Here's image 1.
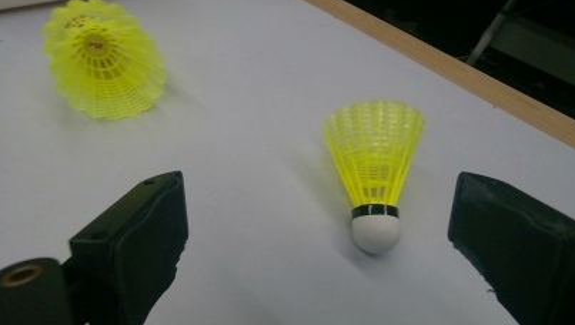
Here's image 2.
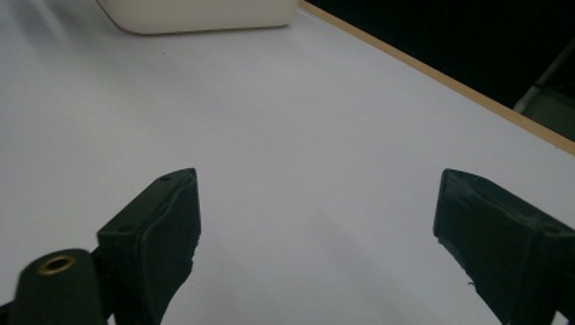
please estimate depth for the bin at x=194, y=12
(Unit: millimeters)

354

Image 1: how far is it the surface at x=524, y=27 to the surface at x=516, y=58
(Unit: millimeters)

149

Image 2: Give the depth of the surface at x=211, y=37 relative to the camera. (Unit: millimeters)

375

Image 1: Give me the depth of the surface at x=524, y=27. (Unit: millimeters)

1268

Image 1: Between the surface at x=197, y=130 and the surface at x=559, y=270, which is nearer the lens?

surface at x=559, y=270

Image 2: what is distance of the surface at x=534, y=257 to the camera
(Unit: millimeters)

62

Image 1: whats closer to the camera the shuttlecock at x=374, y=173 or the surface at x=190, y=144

shuttlecock at x=374, y=173

